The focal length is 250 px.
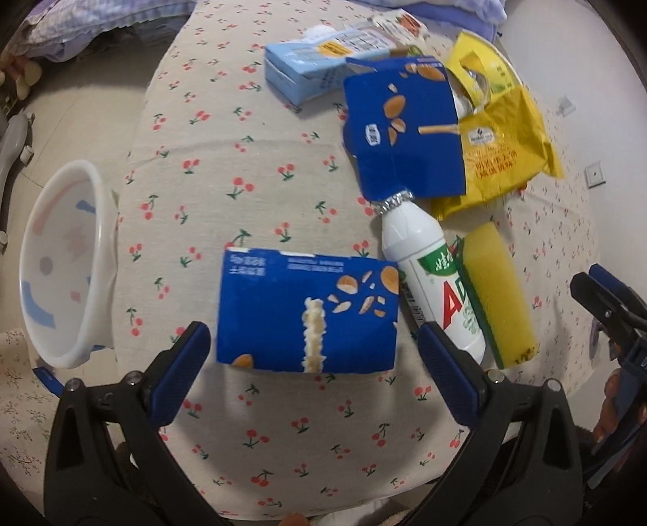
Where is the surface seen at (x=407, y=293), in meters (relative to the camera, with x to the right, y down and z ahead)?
(0.053, 0.022, 0.133)

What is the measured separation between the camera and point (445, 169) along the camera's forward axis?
0.439 feet

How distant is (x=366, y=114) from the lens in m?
0.137

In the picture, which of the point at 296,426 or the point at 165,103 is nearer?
the point at 296,426

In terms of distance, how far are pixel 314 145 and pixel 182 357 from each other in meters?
0.147

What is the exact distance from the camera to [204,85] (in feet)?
0.530

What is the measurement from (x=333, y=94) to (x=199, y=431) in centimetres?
26.3

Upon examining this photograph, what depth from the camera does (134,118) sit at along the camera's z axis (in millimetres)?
459

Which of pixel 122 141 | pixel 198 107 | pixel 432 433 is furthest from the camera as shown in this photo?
pixel 122 141

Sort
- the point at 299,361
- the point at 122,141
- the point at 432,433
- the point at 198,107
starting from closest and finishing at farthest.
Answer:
the point at 299,361 → the point at 432,433 → the point at 198,107 → the point at 122,141

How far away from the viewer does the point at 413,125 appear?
13.1 centimetres

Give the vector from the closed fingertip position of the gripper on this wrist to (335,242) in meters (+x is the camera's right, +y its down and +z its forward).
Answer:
(0.013, -0.042, 0.018)

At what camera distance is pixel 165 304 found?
13.2cm

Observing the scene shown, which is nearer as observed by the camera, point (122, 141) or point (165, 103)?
point (165, 103)

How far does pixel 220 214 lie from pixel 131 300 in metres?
0.085

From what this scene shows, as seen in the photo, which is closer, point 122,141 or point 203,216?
point 203,216

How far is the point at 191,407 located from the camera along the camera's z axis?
11.9 cm

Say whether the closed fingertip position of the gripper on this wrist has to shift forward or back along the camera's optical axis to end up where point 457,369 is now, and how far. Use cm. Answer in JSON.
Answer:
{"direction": "back", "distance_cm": 6.1}

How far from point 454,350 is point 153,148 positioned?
0.224 meters

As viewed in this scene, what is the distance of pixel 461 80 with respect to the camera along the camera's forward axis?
7.22 inches

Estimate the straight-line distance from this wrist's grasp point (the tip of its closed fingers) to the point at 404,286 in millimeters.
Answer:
54

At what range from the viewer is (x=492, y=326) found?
0.114m

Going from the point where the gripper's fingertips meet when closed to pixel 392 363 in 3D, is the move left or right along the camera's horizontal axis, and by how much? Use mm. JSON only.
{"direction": "right", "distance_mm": 41}

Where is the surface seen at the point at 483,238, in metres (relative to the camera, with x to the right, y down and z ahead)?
(0.096, -0.009, 0.118)

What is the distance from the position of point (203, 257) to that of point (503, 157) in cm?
21.1

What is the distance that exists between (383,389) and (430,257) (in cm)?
8.7

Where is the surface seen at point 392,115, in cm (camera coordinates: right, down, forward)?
(4.9, -8.7, 13.2)
